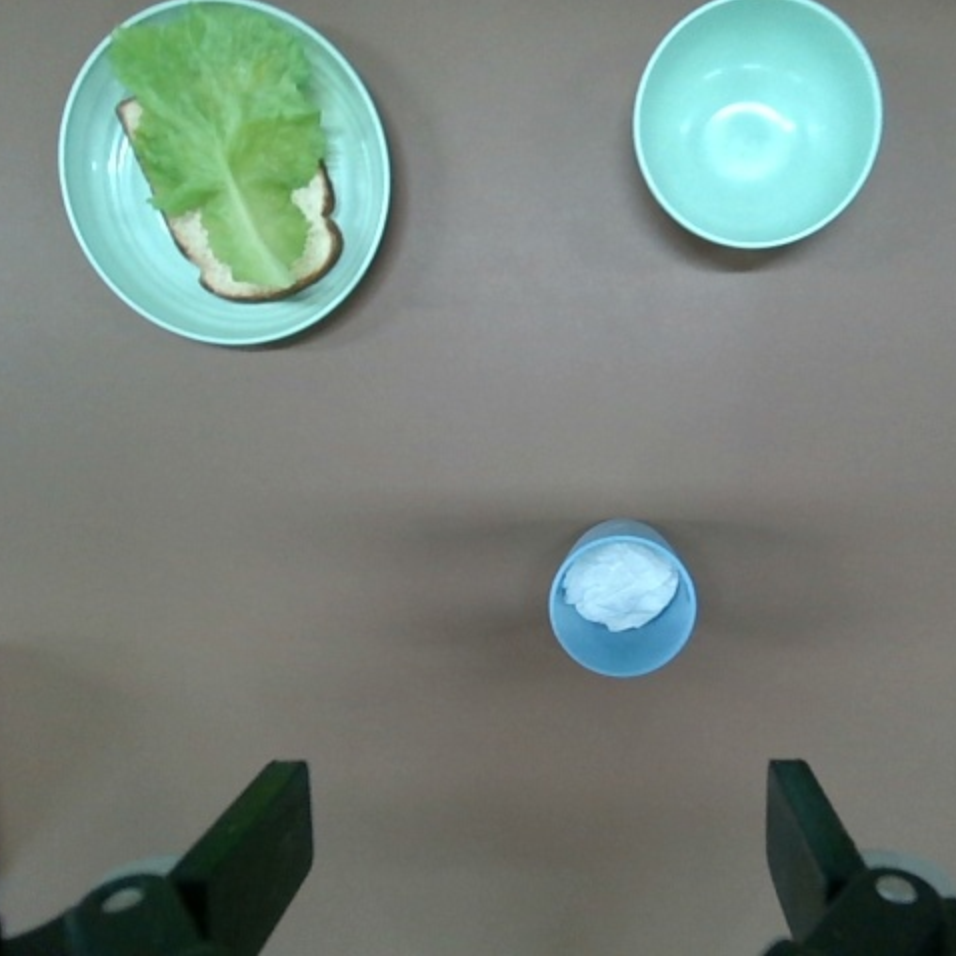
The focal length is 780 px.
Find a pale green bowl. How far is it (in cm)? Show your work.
Pixel: (759, 95)
Endpoints: (635, 122), (881, 122)
Span in pixels = 881 - 635 = 246 px
Actual span: about 13.5 cm
Depth = focal length * actual span / span in pixels = 780 * 13.5 / 246 = 42.8 cm
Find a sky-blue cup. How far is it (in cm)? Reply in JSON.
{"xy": [639, 651], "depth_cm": 46.0}
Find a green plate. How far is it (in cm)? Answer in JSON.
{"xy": [125, 237], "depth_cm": 48.2}
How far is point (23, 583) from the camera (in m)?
0.536
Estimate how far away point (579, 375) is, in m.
0.503
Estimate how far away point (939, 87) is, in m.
0.469
